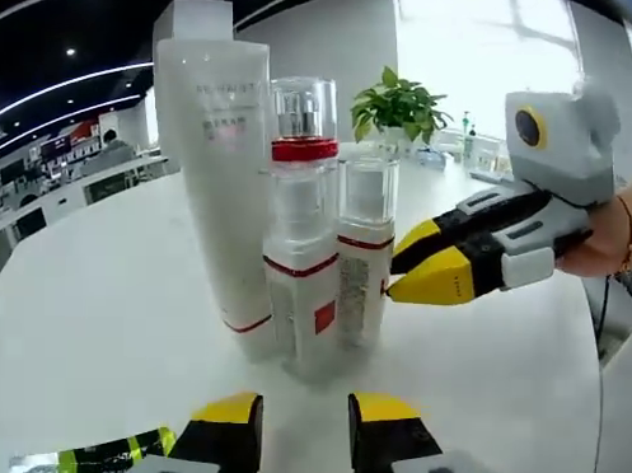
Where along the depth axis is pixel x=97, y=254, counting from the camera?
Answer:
31.4 cm
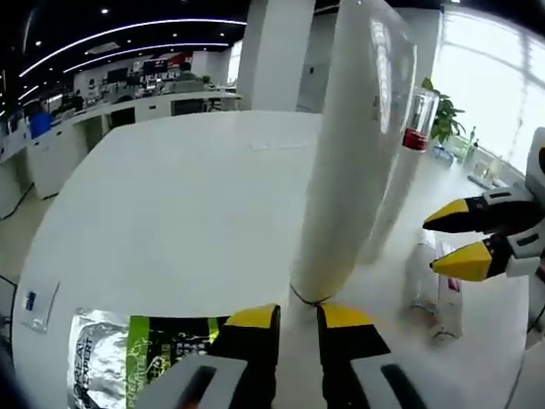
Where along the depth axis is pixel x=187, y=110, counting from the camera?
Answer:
249.8 cm
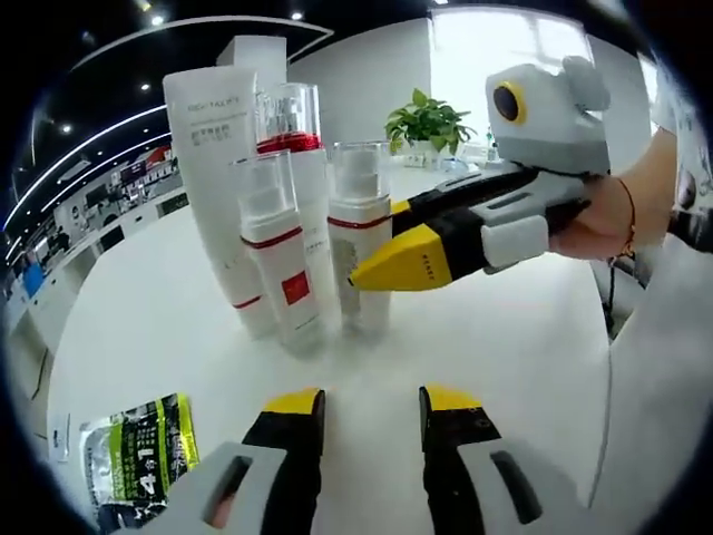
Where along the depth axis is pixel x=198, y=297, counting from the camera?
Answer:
20.3 cm
